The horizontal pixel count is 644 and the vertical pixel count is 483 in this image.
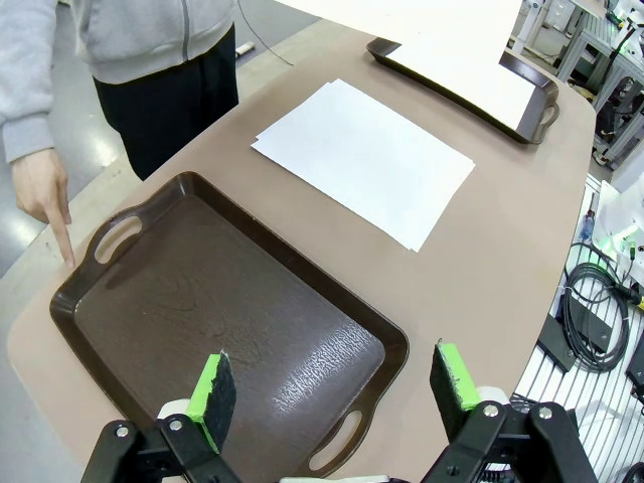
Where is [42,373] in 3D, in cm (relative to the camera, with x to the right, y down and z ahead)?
(-37.9, 17.6, 37.0)

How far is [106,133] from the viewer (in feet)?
5.697

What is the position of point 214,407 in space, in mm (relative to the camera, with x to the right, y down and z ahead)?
(-35, 54, 109)

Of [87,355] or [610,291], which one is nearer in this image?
[87,355]

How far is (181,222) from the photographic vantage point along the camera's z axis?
18.69 inches

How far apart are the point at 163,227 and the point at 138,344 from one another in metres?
0.163

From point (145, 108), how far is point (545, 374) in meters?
0.907

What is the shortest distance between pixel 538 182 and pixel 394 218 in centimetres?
29.5

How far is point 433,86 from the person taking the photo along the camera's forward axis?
61.9 centimetres

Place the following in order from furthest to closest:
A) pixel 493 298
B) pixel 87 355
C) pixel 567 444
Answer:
pixel 493 298 > pixel 87 355 > pixel 567 444

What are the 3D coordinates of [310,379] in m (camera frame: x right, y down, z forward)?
(-0.011, 0.154, 0.395)

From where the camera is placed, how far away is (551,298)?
45.8 cm

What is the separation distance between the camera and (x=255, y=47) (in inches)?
80.95

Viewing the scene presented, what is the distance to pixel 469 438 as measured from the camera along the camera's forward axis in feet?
0.261

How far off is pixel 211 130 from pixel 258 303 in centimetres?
30.6

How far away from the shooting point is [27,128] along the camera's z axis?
331 mm

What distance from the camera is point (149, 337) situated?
40.3 cm

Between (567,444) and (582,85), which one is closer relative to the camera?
(567,444)

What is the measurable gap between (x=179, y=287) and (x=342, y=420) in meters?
0.256

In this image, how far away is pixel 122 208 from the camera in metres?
0.477

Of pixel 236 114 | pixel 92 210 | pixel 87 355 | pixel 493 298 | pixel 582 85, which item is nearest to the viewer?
pixel 87 355

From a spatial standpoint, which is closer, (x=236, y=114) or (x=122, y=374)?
(x=122, y=374)

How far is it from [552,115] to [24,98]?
892 mm
